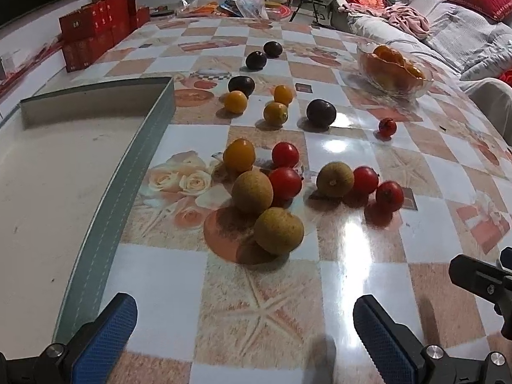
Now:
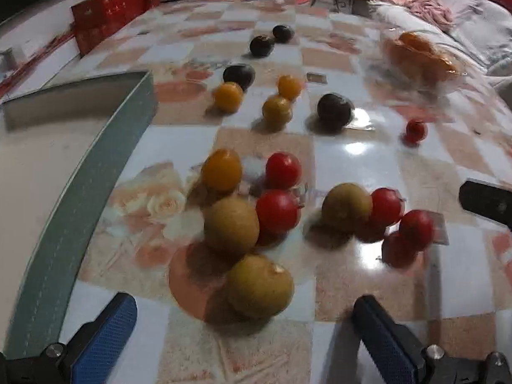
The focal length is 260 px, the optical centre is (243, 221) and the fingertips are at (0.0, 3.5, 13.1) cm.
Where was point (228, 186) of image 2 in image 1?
[245, 166]
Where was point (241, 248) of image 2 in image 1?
[261, 207]
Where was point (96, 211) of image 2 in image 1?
[135, 189]
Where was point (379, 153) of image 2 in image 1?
[358, 144]
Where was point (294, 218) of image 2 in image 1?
[299, 186]
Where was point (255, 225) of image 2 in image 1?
[271, 190]
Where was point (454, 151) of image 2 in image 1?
[422, 143]
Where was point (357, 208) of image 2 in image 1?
[343, 178]
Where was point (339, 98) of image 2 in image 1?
[324, 103]
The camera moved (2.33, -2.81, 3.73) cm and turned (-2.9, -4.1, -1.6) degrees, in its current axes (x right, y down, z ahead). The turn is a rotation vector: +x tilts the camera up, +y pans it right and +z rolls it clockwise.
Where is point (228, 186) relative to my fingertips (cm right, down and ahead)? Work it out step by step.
Match in image 1: (245, 166)
Lens distortion: small
Without the rotation = (245, 166) rotated by (2.9, 4.1, 1.6) degrees = (266, 152)
Parallax in x = 266 − 228 = 38 px
Pixels from centre = 266 − 243 = 23 px
Depth = (focal length × move right − pixels from centre × move ahead) / parallax = (260 × 2.33 − 23 × 3.73) / 38 = (605.8 − 85.79) / 38 = 520.01 / 38 = 13.7 cm
Right of the camera = (x − centre x) × depth / focal length = (228 − 243) × 13.7 / 260 = -0.8 cm
Down from the camera = (y − centre y) × depth / focal length = (186 − 221) × 13.7 / 260 = -1.8 cm
Offset = (right, down, depth) − fingertips = (-0.8, -1.8, 13.7) − (0.0, 3.5, 13.1) = (-0.8, -5.3, 0.6) cm
Between the fingers? no
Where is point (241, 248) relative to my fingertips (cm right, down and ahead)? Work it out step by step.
Match in image 1: (261, 207)
Lens distortion: small
Without the rotation = (261, 207) rotated by (2.9, 4.1, 1.6) degrees = (281, 194)
Parallax in y = 194 − 248 = -54 px
Pixels from centre = 194 − 221 = -27 px
Depth = (focal length × move down − pixels from centre × move ahead) / parallax = (260 × (-2.81) − (-27) × 3.73) / (-54) = (-730.6 − (-100.71)) / (-54) = -629.89 / (-54) = 11.7 cm
Right of the camera = (x − centre x) × depth / focal length = (241 − 243) × 11.7 / 260 = -0.1 cm
Down from the camera = (y − centre y) × depth / focal length = (248 − 221) × 11.7 / 260 = 1.2 cm
Offset = (right, down, depth) − fingertips = (-0.1, 1.2, 11.7) − (0.0, 3.5, 13.1) = (-0.1, -2.3, -1.4) cm
Between the fingers? no
